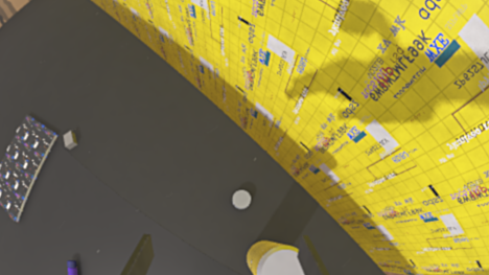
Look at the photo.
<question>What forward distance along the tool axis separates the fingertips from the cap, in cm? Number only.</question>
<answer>20.7</answer>
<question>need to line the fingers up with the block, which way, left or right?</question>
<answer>left</answer>
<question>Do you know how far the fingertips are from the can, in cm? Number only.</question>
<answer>10.6</answer>
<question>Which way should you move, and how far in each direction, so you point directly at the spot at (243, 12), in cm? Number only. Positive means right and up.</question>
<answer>[2.6, 21.9]</answer>
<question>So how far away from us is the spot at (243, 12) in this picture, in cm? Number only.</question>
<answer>29.5</answer>
